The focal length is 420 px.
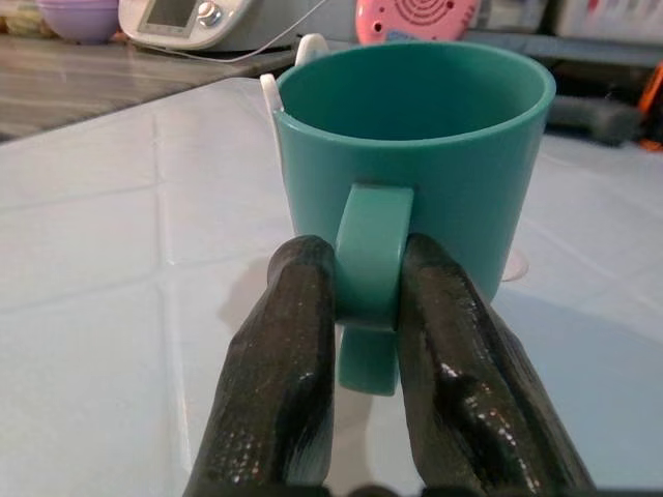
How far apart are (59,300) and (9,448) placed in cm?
6.6

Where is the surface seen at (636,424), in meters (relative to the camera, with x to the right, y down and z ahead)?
(0.097, 0.059, 0.136)

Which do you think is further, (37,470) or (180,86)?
(180,86)

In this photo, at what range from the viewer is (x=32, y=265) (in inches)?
7.39

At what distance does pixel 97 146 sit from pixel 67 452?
271 millimetres

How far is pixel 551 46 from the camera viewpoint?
46.5 cm

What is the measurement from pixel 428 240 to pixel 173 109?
0.412 meters

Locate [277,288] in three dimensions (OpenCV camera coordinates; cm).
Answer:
(-1.0, 0.8, 7.2)

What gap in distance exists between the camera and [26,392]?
13.1 centimetres

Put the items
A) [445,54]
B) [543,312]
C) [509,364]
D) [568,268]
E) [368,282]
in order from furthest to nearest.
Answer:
[568,268]
[543,312]
[445,54]
[368,282]
[509,364]

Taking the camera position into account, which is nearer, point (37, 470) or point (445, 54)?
point (37, 470)

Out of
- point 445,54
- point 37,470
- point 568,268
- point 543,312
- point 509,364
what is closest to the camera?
point 509,364

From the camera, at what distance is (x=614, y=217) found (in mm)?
266

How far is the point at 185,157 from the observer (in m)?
0.313

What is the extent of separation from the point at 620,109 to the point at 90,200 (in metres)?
0.436

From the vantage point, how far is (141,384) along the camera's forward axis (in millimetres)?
136

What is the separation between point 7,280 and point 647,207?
367 mm

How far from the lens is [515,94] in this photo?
0.458 feet

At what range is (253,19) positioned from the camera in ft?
2.227

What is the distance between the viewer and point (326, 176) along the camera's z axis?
4.22 inches

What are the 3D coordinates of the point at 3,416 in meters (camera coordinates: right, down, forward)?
(-0.097, 0.052, 0.123)

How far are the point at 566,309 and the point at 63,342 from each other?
202mm

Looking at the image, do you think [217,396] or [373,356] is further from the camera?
[373,356]
